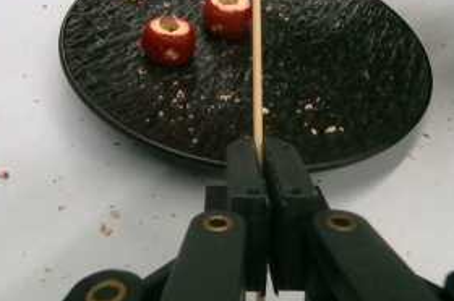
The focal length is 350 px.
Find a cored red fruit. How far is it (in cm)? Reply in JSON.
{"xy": [169, 38], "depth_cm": 18.5}
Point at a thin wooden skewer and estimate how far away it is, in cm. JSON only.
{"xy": [260, 139], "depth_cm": 10.1}
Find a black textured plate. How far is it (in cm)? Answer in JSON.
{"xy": [347, 86], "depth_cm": 19.6}
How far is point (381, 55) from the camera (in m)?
0.21
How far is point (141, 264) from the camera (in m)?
0.13
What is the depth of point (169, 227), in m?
0.14
